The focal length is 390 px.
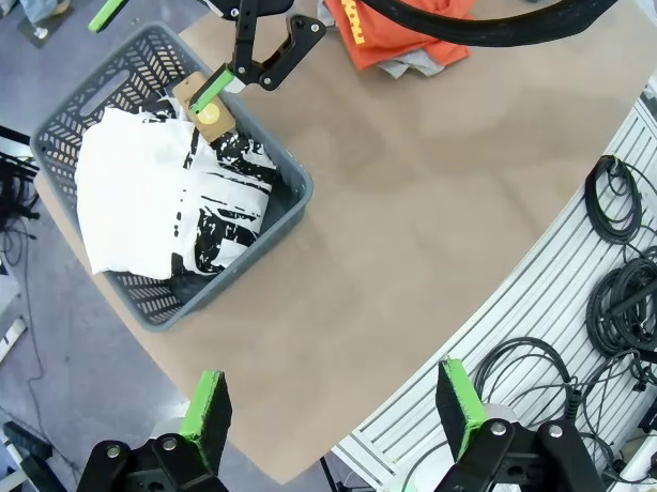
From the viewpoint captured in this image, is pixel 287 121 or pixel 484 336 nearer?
pixel 287 121

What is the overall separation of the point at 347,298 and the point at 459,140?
0.875 feet

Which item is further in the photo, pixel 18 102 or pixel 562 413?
pixel 18 102

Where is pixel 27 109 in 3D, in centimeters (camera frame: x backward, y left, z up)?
(-140.4, 148.0, 67.5)

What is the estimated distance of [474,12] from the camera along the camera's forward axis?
1.728 ft

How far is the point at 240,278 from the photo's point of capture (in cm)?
48.0

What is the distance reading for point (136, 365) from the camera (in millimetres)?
1315

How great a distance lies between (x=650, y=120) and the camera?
683 mm

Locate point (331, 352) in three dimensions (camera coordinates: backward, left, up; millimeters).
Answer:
(-475, -3, -134)

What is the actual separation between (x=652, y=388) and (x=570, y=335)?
31.9cm

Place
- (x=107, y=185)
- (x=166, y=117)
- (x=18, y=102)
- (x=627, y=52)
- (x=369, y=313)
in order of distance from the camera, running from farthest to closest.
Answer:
1. (x=18, y=102)
2. (x=627, y=52)
3. (x=369, y=313)
4. (x=166, y=117)
5. (x=107, y=185)

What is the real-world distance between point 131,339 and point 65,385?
0.421 meters

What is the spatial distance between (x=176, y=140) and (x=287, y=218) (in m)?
0.155

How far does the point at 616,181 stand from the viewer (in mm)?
650

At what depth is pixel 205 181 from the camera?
0.392 meters

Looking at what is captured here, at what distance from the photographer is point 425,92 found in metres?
0.510

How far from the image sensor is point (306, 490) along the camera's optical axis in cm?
128.5
